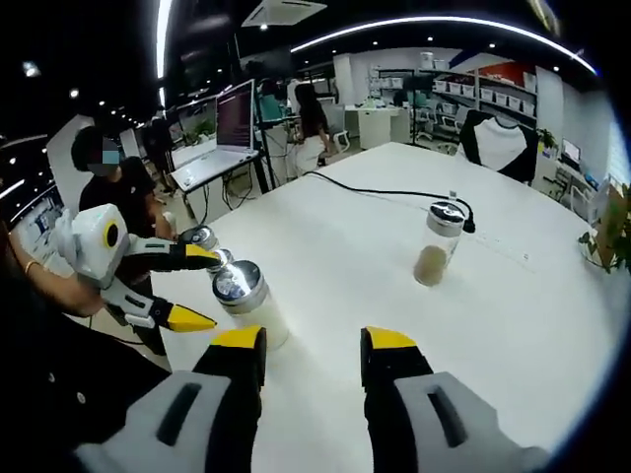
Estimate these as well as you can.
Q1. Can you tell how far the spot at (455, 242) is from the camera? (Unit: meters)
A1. Approximately 0.232 m.

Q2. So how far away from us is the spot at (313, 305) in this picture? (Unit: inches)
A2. Approximately 11.6 in.

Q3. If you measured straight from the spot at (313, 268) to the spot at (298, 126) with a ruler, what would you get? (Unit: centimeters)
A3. Approximately 193.8 cm.

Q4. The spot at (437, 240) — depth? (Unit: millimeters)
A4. Approximately 241 mm.

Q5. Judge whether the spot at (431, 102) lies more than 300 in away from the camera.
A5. No.

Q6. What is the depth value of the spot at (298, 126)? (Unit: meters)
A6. Approximately 1.897 m.

